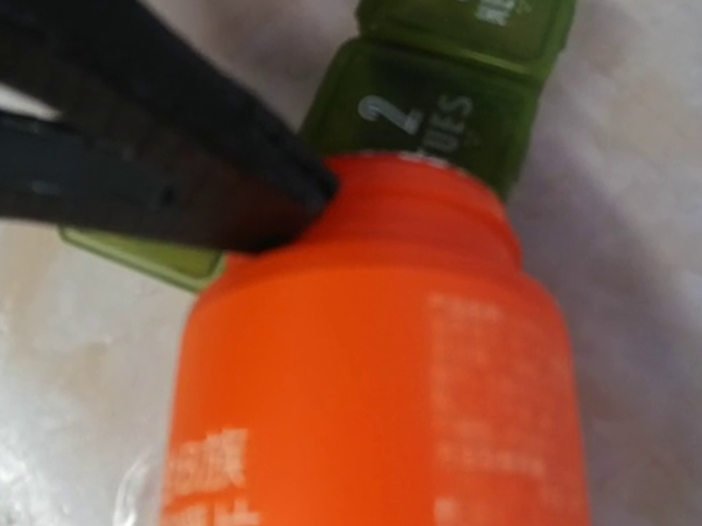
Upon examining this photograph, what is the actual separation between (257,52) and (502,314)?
0.115 m

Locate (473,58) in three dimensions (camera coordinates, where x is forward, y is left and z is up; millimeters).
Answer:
(133, -23, 38)

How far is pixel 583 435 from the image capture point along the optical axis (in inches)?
5.46

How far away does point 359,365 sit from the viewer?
0.069 meters

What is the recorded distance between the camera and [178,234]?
0.273 feet

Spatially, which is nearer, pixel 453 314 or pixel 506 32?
pixel 453 314

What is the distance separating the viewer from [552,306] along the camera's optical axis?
84mm

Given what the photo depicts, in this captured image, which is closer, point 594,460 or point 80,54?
point 80,54

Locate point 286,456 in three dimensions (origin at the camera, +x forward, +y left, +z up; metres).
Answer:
(0.066, 0.006, -0.018)

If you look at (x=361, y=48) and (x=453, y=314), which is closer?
(x=453, y=314)

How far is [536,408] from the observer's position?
7.3cm

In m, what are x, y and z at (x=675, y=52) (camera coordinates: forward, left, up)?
(0.159, -0.075, 0.049)

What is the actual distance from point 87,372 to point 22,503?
0.032 meters

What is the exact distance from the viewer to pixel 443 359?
0.230ft

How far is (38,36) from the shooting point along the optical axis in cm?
5.5

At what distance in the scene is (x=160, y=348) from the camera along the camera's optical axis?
0.498 feet

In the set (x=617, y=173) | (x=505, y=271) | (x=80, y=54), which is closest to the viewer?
(x=80, y=54)

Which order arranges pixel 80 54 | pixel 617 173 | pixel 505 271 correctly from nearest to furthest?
pixel 80 54, pixel 505 271, pixel 617 173

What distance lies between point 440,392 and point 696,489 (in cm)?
9.4

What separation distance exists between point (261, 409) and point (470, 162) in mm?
72

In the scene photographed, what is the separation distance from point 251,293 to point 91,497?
92 millimetres

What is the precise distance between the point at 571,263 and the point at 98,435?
10.5 cm

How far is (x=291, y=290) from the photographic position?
75 millimetres
